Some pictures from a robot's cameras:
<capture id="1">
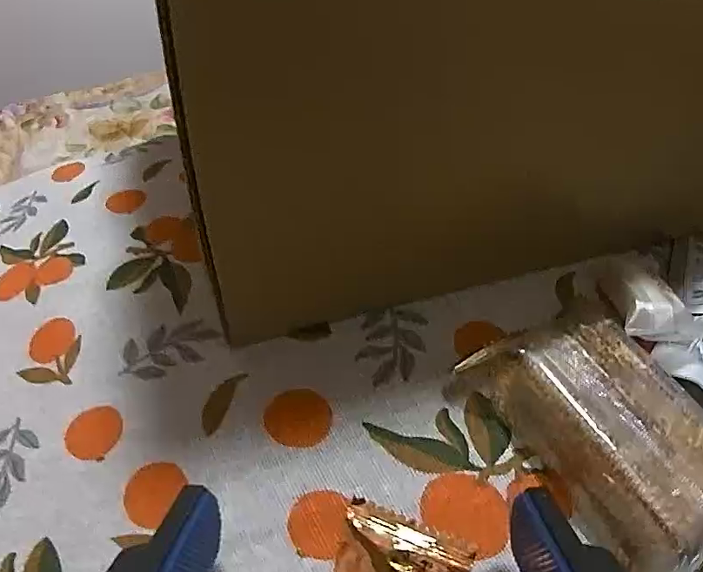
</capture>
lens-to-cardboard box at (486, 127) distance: 5.8 in
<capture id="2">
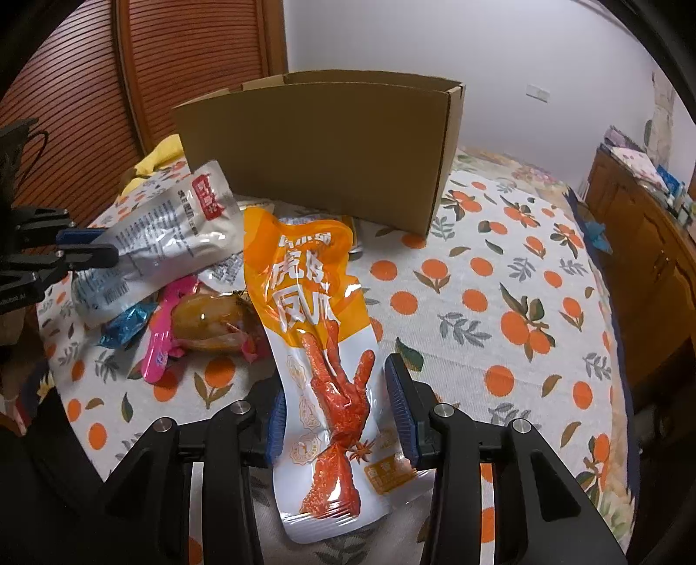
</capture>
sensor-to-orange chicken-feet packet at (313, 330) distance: 4.4 in
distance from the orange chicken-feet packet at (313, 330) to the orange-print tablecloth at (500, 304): 5.4 in
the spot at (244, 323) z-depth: 5.3 in
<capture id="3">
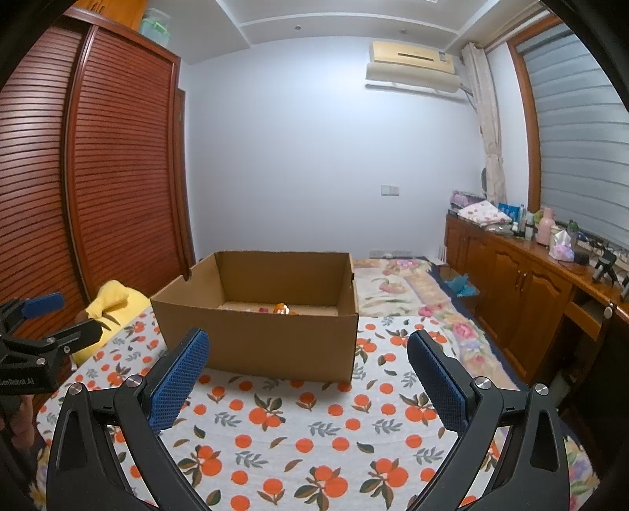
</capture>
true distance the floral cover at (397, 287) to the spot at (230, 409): 42.2 in
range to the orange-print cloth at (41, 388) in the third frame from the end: 6.3 in
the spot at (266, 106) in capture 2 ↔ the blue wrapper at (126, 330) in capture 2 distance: 8.1 in
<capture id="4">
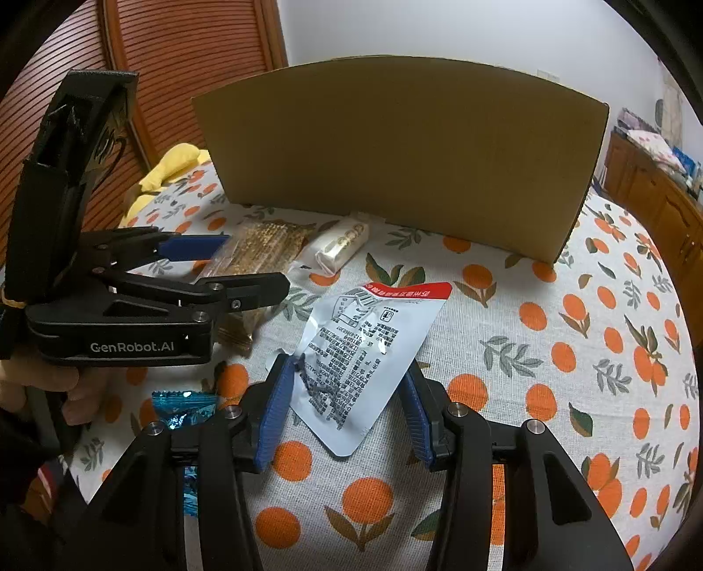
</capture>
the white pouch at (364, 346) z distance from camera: 4.2 in
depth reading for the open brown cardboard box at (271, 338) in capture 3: 11.6 in
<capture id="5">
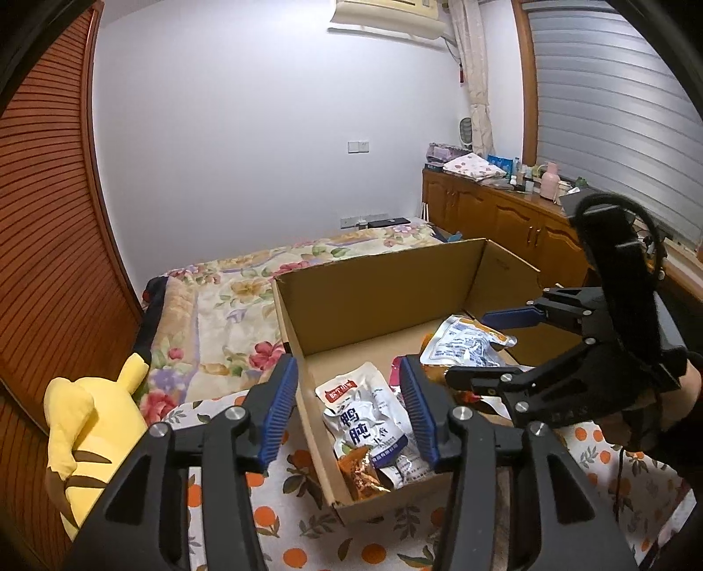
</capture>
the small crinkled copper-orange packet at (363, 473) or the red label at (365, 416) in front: The small crinkled copper-orange packet
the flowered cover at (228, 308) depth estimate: 35.0 in
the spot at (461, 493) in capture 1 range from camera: 5.3 in
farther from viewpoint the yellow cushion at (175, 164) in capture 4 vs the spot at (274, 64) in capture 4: The spot at (274, 64) in capture 4
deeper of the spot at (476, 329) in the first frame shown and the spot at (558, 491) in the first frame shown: The spot at (476, 329) in the first frame shown
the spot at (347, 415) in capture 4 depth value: 4.0 in
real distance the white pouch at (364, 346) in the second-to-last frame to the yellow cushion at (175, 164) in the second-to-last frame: 26.4 in
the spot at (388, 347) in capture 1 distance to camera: 6.9 in
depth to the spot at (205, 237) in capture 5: 68.3 in
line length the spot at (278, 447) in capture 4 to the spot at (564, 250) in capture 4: 9.2 in
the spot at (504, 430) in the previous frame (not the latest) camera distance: 2.6 in
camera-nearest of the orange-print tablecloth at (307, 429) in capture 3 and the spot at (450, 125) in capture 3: The orange-print tablecloth at (307, 429) in capture 3
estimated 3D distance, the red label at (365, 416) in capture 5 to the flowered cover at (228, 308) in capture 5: 31.2 in
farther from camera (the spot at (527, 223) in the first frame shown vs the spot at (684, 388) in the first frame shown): The spot at (527, 223) in the first frame shown
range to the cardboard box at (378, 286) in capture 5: 12.9 in
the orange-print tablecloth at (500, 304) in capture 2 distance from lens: 6.6 in
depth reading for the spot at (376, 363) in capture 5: 12.9 in
